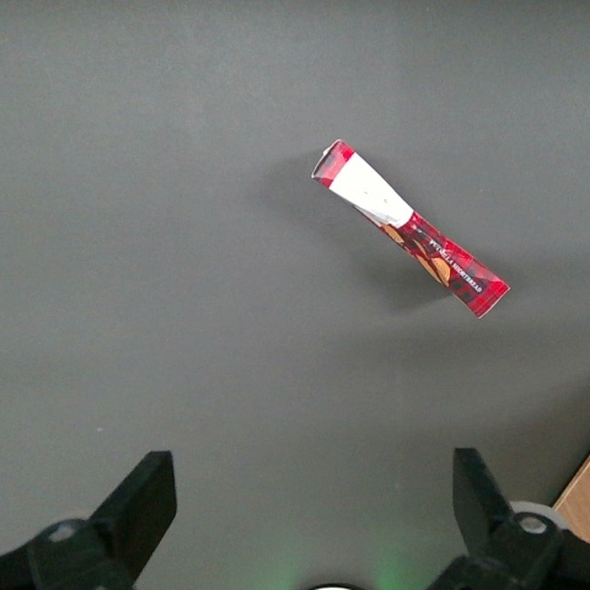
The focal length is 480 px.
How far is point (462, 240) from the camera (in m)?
0.538
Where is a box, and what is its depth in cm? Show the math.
Position in the image: (411, 229)
Edge pixels: (322, 154), (497, 302)
Apparent size = sqrt((497 - 322)^2 + (302 - 154)^2) = 229 px
Real size: about 21.1 cm
Depth = focal length * real size / apparent size = 480 * 21.1 / 229 = 44.2 cm
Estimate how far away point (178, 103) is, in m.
0.495
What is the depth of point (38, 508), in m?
0.643
